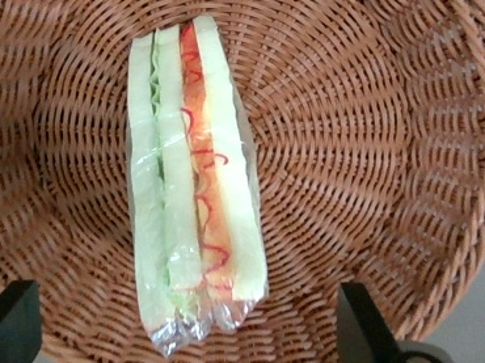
The basket at (365, 46) lies roughly 17.6 cm from the fingertips.
